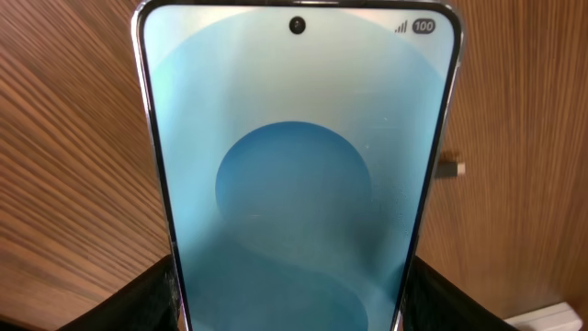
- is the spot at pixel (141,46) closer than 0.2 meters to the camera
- Yes.
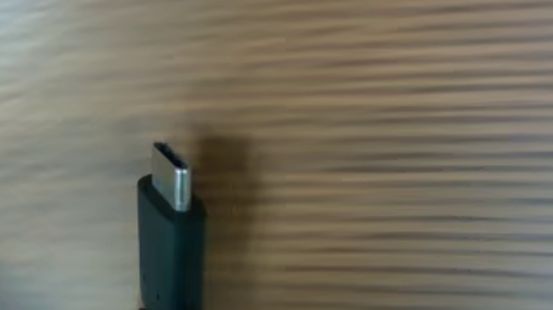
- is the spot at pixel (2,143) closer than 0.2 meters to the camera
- Yes.
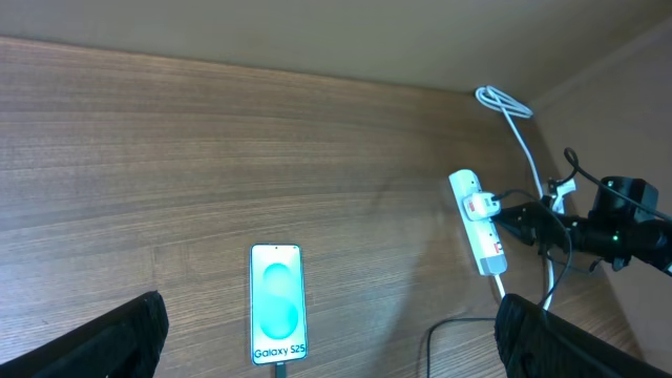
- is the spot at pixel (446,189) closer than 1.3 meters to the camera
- Yes.
